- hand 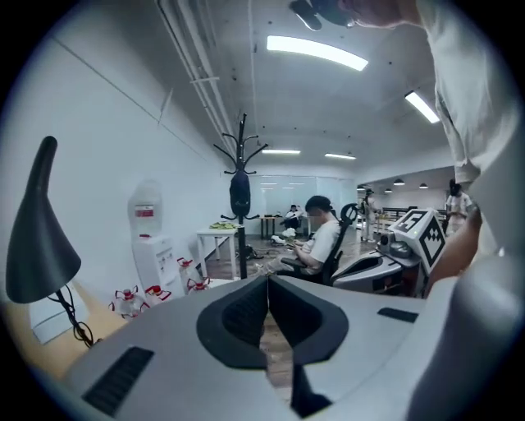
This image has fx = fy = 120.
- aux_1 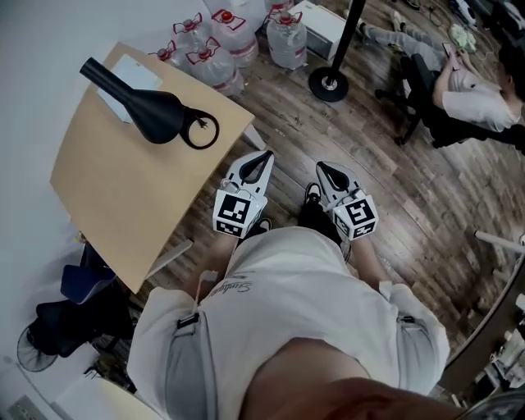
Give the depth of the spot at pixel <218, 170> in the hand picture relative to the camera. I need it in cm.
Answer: Roughly 324 cm
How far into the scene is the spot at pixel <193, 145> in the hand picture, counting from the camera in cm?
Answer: Roughly 190 cm
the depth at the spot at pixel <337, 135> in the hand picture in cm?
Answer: Roughly 373 cm
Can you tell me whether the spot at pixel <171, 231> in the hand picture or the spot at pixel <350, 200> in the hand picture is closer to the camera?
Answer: The spot at pixel <171, 231> in the hand picture
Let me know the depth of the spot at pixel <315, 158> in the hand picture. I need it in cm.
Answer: Roughly 458 cm
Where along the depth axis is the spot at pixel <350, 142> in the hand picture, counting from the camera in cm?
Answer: Roughly 407 cm
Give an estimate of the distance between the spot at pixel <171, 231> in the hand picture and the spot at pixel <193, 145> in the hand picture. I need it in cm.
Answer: Roughly 152 cm
